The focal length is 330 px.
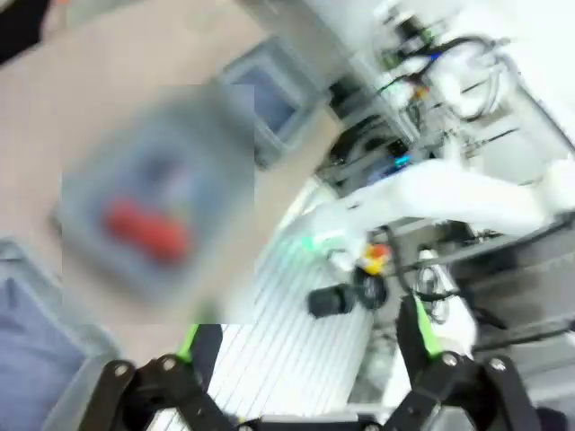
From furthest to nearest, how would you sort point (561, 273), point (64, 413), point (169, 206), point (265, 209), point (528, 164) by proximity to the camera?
point (528, 164), point (561, 273), point (265, 209), point (169, 206), point (64, 413)

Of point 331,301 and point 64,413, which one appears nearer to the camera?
point 64,413

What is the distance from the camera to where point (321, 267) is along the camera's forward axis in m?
0.925

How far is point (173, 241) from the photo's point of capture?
0.490 m

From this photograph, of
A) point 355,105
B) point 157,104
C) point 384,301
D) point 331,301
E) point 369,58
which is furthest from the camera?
point 355,105

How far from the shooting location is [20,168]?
0.357 m

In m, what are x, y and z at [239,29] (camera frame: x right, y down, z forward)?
(-0.143, -0.521, 0.772)

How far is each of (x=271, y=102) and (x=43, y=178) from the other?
1.775 ft

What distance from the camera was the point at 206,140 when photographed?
58.2cm

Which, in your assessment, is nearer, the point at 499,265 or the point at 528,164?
the point at 499,265

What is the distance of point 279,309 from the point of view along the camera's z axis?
31.02 inches

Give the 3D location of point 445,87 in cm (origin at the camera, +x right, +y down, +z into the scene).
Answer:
(82.7, -72.2, 152.7)

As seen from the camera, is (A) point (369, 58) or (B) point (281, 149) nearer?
(B) point (281, 149)

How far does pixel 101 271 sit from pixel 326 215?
616mm

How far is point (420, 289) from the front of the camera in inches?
41.55

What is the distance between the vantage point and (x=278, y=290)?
802mm

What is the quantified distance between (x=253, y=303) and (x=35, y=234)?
0.502 metres

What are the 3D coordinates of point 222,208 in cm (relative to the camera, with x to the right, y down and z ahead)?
(-12.5, -2.2, 57.7)

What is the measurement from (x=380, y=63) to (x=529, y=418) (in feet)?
6.961

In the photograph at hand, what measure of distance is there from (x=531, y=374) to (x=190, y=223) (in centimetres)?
211.3

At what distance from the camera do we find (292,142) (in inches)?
26.02

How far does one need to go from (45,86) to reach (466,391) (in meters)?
0.637

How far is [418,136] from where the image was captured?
183.0cm
